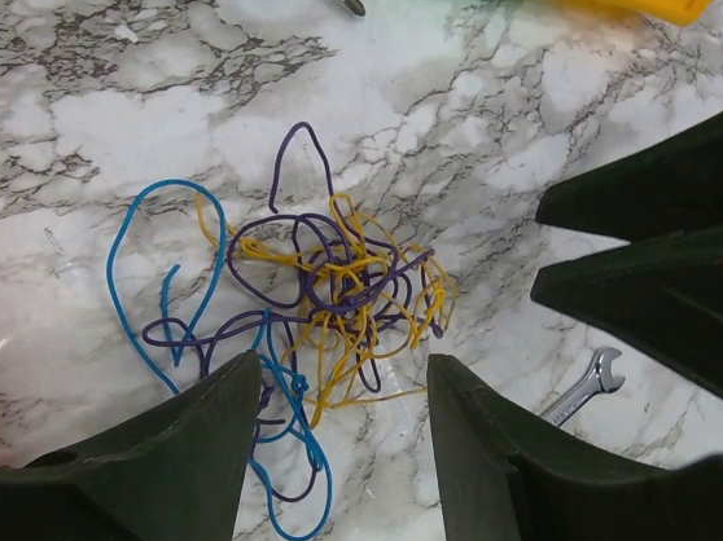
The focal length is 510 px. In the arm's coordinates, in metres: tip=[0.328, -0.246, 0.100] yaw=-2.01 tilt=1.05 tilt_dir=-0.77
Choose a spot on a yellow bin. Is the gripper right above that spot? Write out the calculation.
Yellow bin: at (680, 12)
Going straight down, the gripper lands at: (263, 362)
Offset right in the image ≈ 0.264 m
Offset up in the image ≈ 0.224 m
Image right, in the arm's axes = (cos(yaw), sin(yaw)) = (cos(-2.01), sin(-2.01)) = (-0.425, -0.905)
Image up, in the arm's axes = (-sin(yaw), cos(yaw)) = (0.905, -0.425)
Move = offset right × image right + offset up × image up = 0.264 × (-0.425, -0.905) + 0.224 × (0.905, -0.425) = (0.091, -0.334) m
Target = tip + move = (0.328, -0.246) + (0.091, -0.334) = (0.419, -0.580) m
Distance to move = √(0.091² + (-0.334)²) = 0.346 m
Lined up (within 0.02 m)? 0.346 ≥ 0.02, so no
